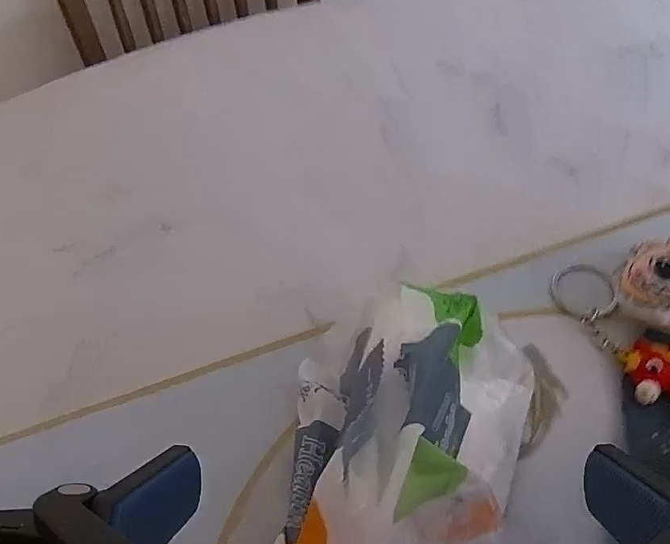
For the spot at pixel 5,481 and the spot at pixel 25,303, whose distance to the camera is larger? spot at pixel 25,303
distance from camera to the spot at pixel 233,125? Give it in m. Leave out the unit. 0.340
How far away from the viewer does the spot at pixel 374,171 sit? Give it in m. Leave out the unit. 0.298
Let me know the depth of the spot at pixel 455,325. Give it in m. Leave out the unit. 0.178
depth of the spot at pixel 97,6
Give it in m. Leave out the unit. 0.889
